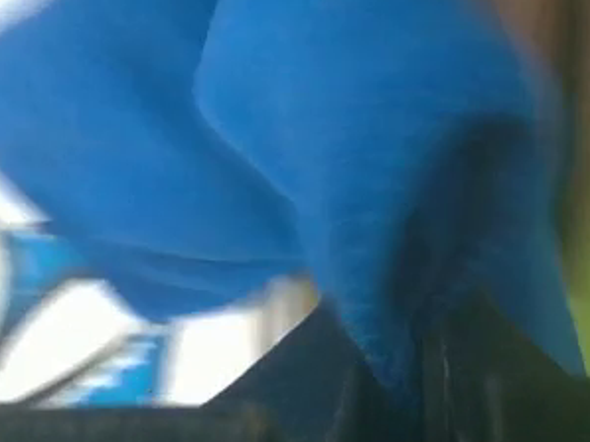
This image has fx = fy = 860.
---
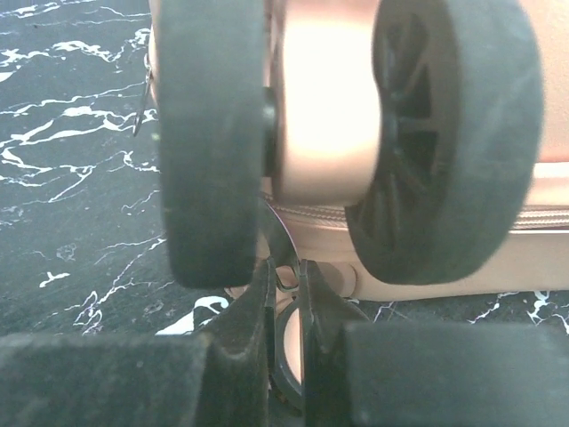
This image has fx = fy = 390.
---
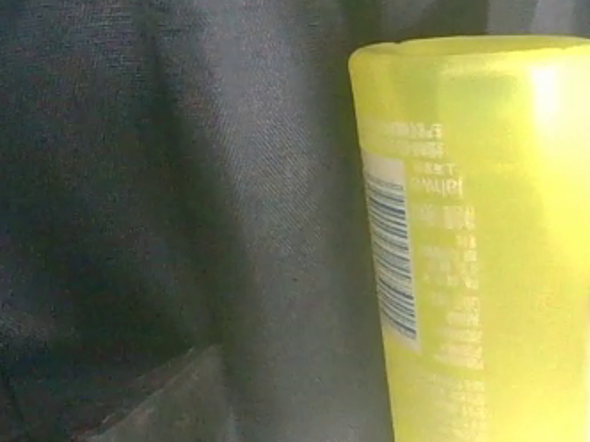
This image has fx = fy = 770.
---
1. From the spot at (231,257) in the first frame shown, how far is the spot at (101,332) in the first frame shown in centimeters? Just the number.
18.5
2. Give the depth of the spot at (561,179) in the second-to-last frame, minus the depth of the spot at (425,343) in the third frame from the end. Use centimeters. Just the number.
3.2
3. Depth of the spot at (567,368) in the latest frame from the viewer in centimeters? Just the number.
12.0
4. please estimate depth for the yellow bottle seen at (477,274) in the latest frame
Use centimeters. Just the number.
11.4
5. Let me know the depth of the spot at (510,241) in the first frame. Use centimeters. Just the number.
11.1
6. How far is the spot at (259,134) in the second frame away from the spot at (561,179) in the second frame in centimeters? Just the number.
12.8
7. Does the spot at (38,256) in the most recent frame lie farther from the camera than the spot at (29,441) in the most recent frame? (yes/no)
yes
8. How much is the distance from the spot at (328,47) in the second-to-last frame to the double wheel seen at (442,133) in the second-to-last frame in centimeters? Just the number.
2.2
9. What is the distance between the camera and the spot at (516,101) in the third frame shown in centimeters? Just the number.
10.5
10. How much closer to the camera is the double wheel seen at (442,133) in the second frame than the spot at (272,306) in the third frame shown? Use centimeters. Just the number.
8.8
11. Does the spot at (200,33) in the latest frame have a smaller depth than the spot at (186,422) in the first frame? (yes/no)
no
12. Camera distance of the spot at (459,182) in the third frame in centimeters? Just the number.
11.0
